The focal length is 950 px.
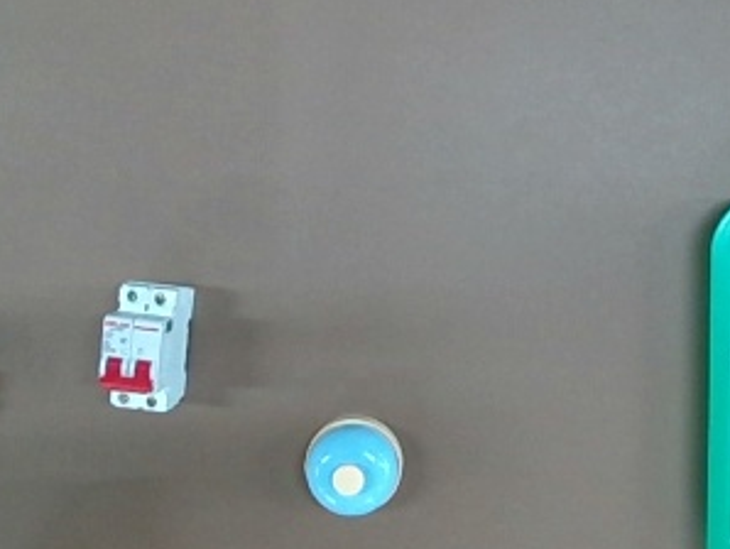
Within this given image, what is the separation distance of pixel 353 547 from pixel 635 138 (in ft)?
1.081

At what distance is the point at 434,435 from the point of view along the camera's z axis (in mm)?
630

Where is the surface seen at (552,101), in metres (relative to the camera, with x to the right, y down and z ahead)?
(0.122, -0.112, 0.604)

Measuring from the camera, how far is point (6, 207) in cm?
64.8

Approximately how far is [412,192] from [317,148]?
6.8cm

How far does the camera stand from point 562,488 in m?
0.624

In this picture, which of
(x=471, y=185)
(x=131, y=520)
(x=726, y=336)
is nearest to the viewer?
(x=726, y=336)

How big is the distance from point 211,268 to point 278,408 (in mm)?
102

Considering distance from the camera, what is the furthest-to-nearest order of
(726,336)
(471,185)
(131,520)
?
1. (131,520)
2. (471,185)
3. (726,336)

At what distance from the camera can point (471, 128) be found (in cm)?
61.1

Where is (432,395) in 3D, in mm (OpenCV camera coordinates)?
(46, 80, 628)

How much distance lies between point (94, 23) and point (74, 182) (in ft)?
0.343

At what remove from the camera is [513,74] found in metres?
0.606

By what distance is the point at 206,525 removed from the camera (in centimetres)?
65.2

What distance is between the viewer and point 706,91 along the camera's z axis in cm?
59.3

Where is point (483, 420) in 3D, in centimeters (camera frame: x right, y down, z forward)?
(8.0, 9.6, 62.6)

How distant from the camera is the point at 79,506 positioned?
25.97 inches

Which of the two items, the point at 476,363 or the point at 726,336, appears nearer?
the point at 726,336

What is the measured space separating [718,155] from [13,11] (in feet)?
1.537

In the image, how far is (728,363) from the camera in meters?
0.579

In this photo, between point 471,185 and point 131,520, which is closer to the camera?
point 471,185

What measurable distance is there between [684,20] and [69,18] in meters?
0.398
